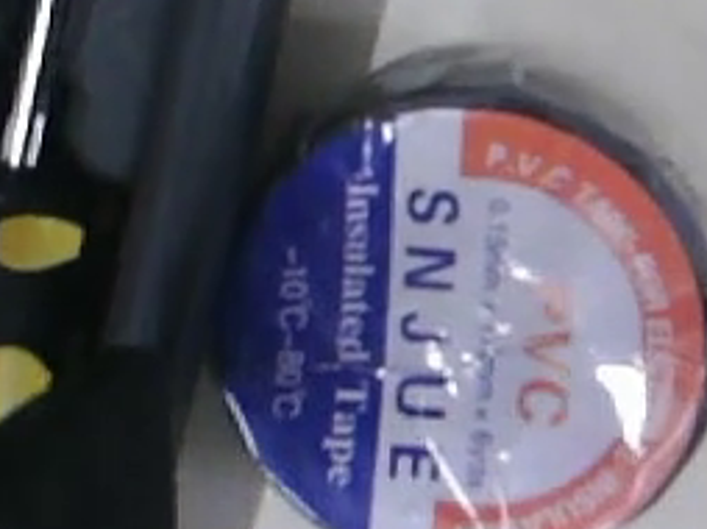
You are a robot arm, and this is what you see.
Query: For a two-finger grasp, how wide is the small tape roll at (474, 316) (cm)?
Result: Roughly 5.1 cm
